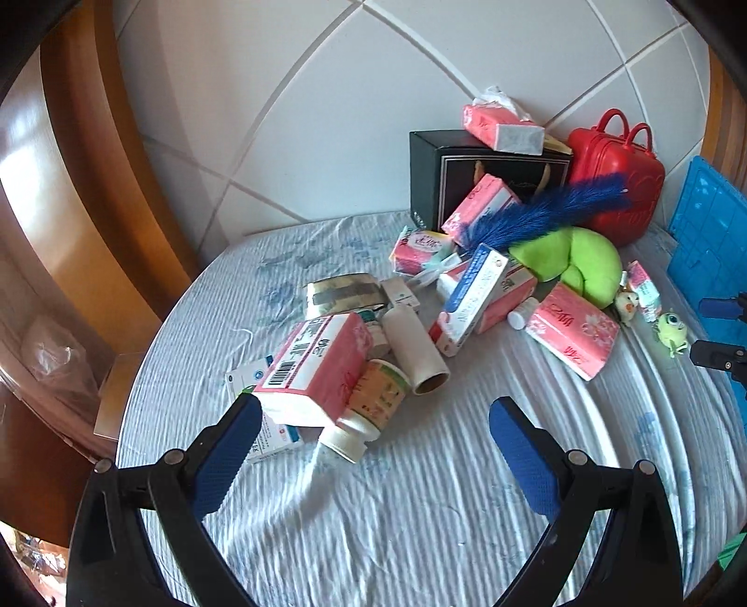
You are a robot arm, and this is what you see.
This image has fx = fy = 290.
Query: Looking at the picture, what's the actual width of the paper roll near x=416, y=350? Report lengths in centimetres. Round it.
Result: roughly 5 centimetres
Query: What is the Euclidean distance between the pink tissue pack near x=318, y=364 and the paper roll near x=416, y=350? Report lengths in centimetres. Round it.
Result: roughly 11 centimetres
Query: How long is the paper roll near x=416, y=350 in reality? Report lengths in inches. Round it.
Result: roughly 4 inches
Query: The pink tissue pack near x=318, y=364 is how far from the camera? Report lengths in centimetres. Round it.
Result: roughly 25 centimetres
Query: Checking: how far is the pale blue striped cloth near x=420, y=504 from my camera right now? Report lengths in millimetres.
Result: roughly 236 millimetres
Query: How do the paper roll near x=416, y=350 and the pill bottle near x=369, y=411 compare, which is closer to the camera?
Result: the pill bottle
